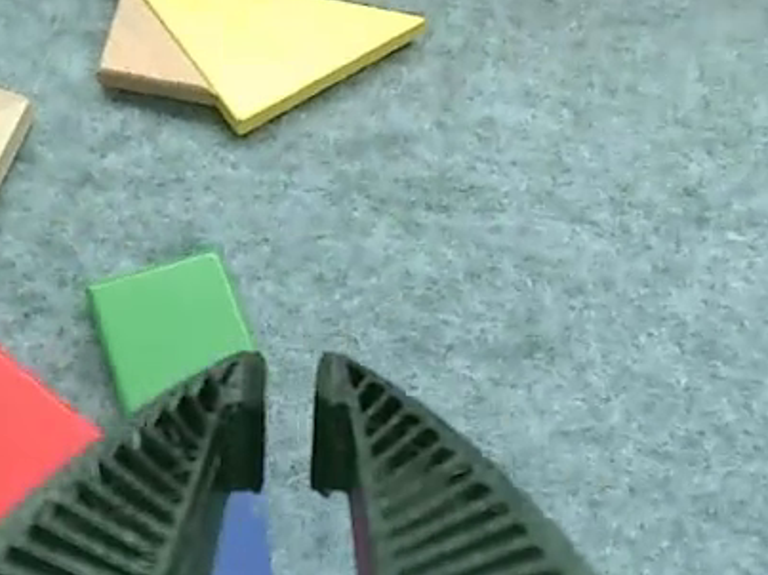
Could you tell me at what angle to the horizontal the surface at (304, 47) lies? Roughly 1°
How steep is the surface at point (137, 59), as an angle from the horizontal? Roughly 1°
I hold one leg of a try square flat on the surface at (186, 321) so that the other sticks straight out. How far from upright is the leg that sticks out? Roughly 2°
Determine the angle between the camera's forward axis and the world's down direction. Roughly 22°
